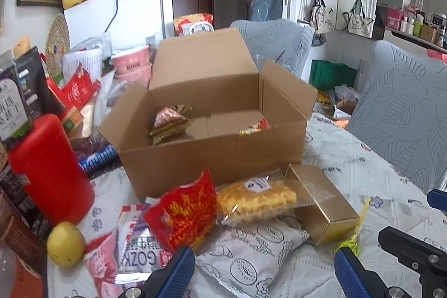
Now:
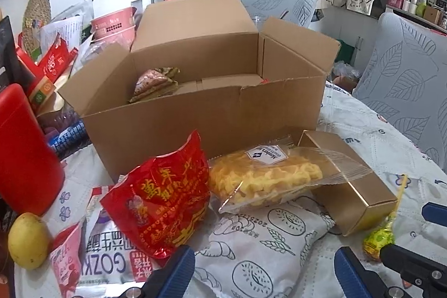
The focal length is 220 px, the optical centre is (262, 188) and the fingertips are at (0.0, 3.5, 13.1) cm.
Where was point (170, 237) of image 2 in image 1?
[188, 242]
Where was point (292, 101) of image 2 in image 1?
[280, 141]
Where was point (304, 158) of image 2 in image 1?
[287, 186]
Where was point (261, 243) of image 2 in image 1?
[250, 247]
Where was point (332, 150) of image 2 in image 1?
[309, 180]
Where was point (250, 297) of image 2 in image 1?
[241, 283]
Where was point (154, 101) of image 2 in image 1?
[176, 144]
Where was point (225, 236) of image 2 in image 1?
[226, 242]
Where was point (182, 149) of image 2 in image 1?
[197, 182]
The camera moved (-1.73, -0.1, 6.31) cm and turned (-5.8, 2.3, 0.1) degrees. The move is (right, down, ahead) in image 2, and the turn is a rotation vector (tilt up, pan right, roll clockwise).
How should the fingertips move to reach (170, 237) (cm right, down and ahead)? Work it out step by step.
In image 1: (188, 242)
Lens distortion: small
Without the rotation = (188, 242) rotated by (5.8, -2.3, -0.1) degrees = (180, 220)
Parallax in y = 220 - 237 = -17 px
Pixels from centre = 220 - 188 = 32 px
Depth = (focal length * move down - pixels from centre * move ahead) / parallax = (220 * (-0.1) - 32 * 6.31) / (-17) = (-22 - 201.92) / (-17) = -223.92 / (-17) = 13.2 cm
Right of the camera ~ -6.0 cm
Down from the camera ~ 3.2 cm
From the fingertips = (right, down, depth) - fingertips = (-6.0, 3.2, 13.2) - (0.0, 3.5, 13.1) = (-6.0, -0.3, 0.1) cm
Would the fingertips close on that exact spot? no
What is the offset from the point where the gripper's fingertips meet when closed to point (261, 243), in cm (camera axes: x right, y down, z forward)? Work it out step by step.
In image 1: (250, 247)
Lens distortion: small
Without the rotation = (250, 247) rotated by (5.8, -2.3, -0.1) degrees = (242, 224)
Parallax in x = 242 - 261 = -19 px
Pixels from centre = 242 - 262 = -20 px
Depth = (focal length * move right - pixels from centre * move ahead) / parallax = (220 * (-1.73) - (-20) * 6.31) / (-19) = (-380.6 - (-126.2)) / (-19) = -254.4 / (-19) = 13.4 cm
Right of the camera = (x - centre x) * depth / focal length = (261 - 262) * 13.4 / 220 = -0.1 cm
Down from the camera = (y - centre y) * depth / focal length = (243 - 188) * 13.4 / 220 = 3.4 cm
From the fingertips = (right, down, depth) - fingertips = (-0.1, 3.4, 13.4) - (0.0, 3.5, 13.1) = (-0.1, -0.1, 0.3) cm
Would the fingertips close on that exact spot? yes
